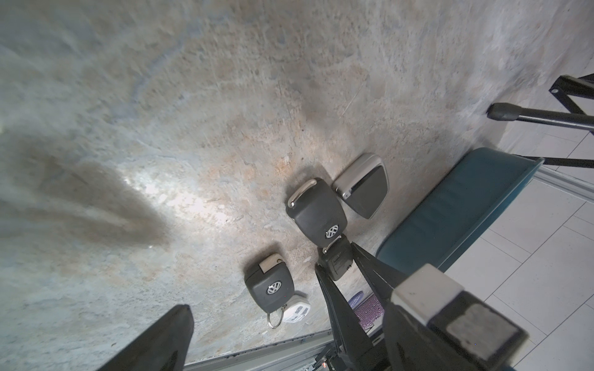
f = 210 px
Pointing the TCP at the black car key near 314,209 means moving it in the image up.
The sideways correction needed to align the end effector with the dark teal storage box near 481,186 is 9.4 in to the right.
The forward offset of the dark teal storage box from the gripper's fingertips along the gripper's axis is 6.7 in.
Relative to the camera, the black car key near 314,209 sits at a depth of 5.2 in.
